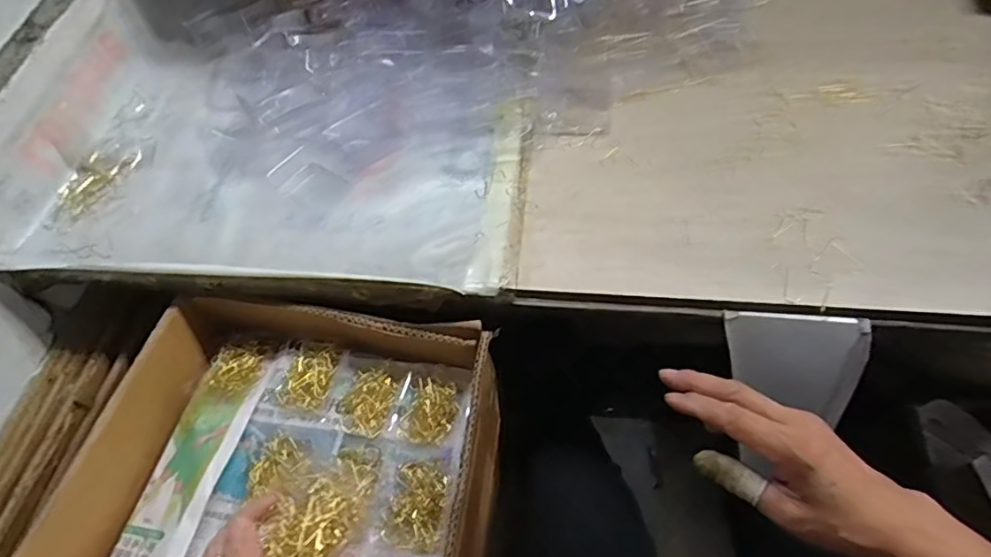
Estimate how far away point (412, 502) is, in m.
0.45
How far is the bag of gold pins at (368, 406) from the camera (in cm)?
51.3
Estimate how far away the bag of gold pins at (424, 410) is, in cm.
49.8
